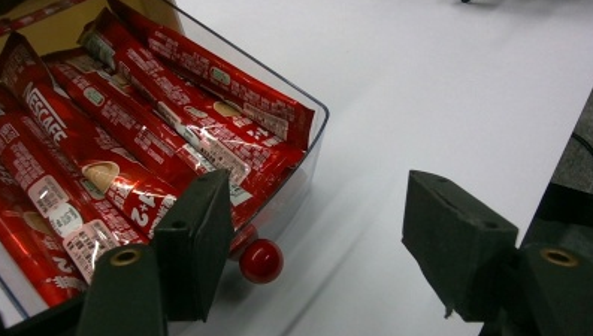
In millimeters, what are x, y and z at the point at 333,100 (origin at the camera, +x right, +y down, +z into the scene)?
(27, -48, 235)

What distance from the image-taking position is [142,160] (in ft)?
0.441

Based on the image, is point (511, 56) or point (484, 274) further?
point (511, 56)

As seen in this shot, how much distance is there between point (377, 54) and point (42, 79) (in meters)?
0.226

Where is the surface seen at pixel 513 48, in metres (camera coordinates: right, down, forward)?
(0.173, -0.096, 0.260)

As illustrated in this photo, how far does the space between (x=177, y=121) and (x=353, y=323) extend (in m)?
0.115

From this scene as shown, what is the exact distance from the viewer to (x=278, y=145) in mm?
144

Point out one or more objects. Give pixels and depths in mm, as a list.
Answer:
- drawer wall [314,138]: 151 mm
- small red ball knob [262,260]: 122 mm

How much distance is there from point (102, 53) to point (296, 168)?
0.121 m

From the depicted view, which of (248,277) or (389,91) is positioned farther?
(389,91)

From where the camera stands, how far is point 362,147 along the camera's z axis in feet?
0.667

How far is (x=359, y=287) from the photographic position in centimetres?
14.8

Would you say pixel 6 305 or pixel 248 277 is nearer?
pixel 248 277

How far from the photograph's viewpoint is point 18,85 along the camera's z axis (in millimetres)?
145

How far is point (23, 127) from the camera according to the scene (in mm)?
138

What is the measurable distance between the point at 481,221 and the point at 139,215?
109mm

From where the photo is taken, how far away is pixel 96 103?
0.480 ft

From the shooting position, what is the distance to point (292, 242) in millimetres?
165
